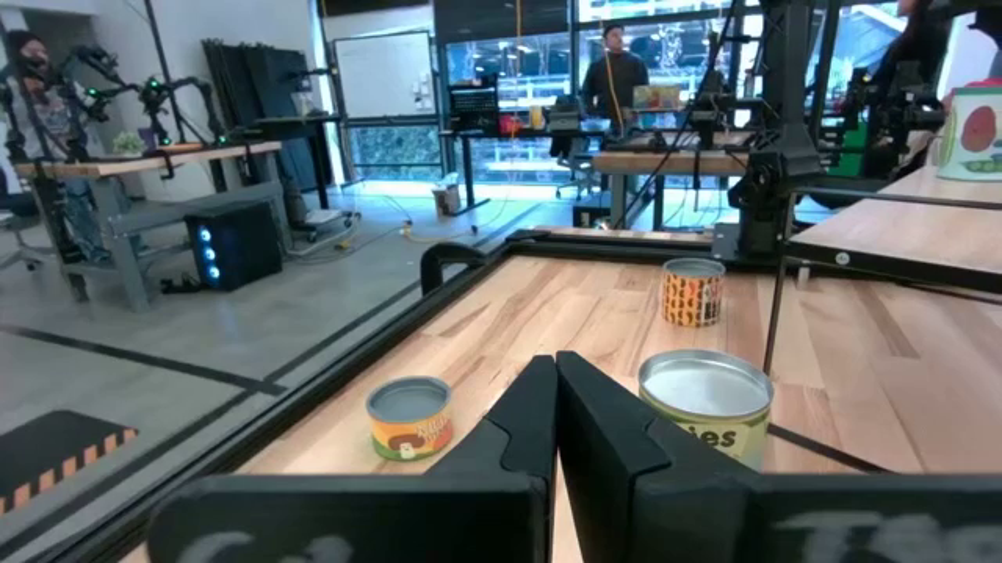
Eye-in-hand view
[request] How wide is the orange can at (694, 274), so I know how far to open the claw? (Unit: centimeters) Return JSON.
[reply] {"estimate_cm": 6.1}
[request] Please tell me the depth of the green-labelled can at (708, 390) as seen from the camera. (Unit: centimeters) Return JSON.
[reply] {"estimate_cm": 26.1}
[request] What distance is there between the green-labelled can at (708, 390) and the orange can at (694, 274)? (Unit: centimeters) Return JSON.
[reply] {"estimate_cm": 29.8}
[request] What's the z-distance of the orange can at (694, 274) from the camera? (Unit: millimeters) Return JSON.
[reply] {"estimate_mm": 536}
